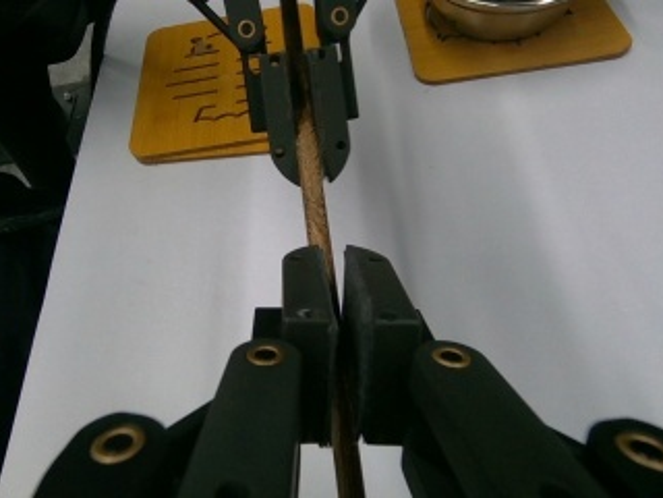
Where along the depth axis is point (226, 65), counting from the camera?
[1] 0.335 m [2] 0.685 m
1
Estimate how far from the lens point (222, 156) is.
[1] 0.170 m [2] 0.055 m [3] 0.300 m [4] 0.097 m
3
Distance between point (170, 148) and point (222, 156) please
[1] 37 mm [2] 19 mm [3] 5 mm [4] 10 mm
1
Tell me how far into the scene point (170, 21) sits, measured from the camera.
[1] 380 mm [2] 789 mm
1
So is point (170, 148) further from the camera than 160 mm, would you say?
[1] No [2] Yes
2
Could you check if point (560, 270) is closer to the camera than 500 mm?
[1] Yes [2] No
1
